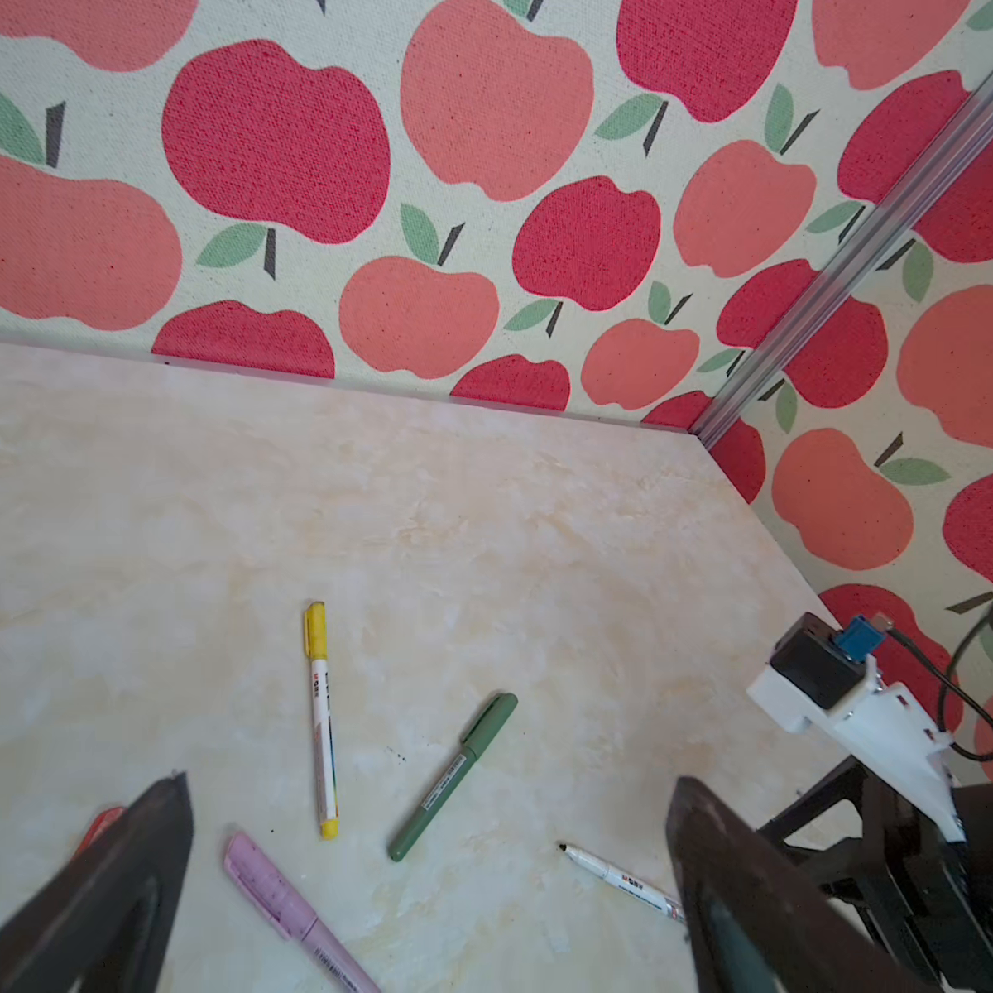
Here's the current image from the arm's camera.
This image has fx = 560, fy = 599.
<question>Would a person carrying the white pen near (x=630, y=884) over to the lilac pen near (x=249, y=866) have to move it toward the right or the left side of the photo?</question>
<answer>Left</answer>
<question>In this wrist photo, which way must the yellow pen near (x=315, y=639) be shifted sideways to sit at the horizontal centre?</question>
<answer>Right</answer>
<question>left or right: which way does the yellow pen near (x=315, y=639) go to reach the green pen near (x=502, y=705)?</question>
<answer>Right</answer>
